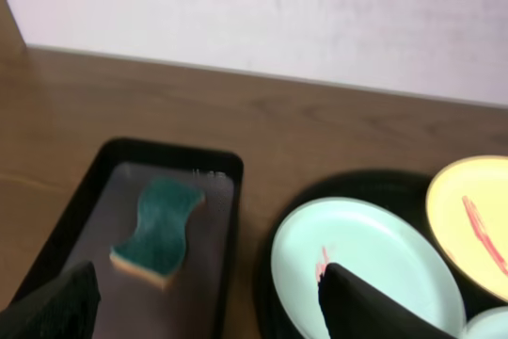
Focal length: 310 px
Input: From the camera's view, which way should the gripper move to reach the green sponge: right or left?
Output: Left
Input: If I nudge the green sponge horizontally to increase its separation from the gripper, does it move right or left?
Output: Left
